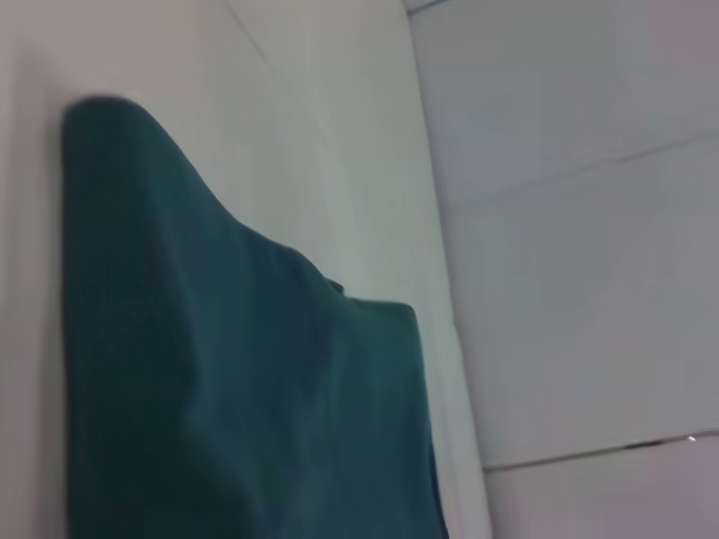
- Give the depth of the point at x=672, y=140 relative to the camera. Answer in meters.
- approximately 0.93m
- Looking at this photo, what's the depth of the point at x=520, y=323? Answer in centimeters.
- approximately 91cm
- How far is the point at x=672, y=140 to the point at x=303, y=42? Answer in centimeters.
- approximately 61cm
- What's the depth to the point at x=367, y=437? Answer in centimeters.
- approximately 33cm
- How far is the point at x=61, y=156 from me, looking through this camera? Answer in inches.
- approximately 9in
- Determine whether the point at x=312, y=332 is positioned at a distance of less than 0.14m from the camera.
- no
